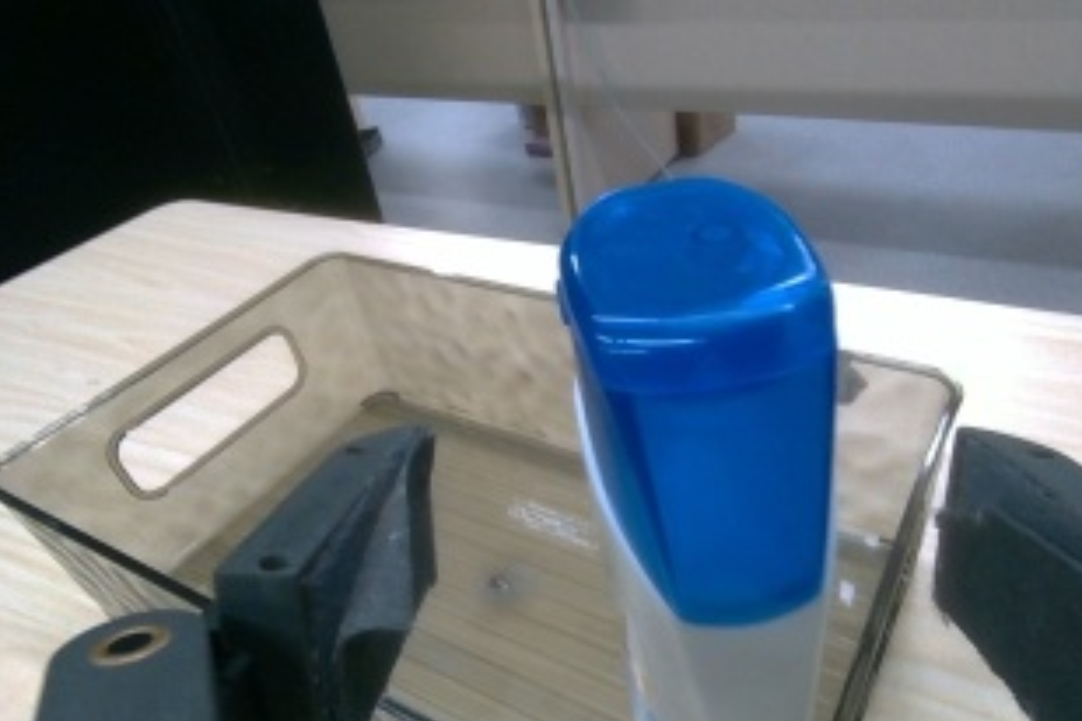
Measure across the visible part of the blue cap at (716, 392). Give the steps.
Actual size ~ 6.0 cm
Endpoints: (670, 183), (766, 617)
Apparent size = sqrt((766 - 670)**2 + (617 - 183)**2) = 444 px
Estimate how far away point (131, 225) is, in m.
0.585
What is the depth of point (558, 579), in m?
0.277
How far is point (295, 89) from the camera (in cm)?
125.3
